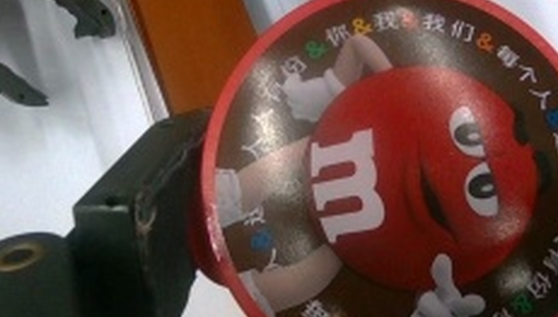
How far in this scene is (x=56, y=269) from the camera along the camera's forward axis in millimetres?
66

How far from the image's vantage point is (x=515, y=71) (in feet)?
0.267

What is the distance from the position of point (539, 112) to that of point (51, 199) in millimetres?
253

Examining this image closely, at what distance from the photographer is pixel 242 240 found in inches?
3.25

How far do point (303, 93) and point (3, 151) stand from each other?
0.244 m

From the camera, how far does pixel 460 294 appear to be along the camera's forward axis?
8.1 cm

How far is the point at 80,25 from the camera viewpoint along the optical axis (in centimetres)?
27.6

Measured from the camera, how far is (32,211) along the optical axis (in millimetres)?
277

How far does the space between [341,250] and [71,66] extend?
9.90 inches

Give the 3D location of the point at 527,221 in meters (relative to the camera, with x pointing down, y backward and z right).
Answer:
(0.010, -0.081, 0.040)

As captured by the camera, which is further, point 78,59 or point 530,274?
point 78,59

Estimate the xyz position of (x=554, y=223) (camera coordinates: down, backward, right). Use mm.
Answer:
(11, -80, 44)

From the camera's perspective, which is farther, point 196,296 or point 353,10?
point 196,296

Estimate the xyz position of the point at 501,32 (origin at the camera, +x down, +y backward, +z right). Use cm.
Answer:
(-2.0, -8.1, 3.6)

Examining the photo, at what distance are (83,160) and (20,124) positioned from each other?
3.7 centimetres

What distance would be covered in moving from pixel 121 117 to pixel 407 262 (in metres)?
0.235

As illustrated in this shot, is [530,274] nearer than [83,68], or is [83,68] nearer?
[530,274]

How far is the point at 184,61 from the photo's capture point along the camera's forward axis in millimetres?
231

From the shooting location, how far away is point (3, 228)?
0.903 ft

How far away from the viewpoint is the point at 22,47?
0.294m

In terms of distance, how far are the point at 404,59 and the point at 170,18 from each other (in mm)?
173
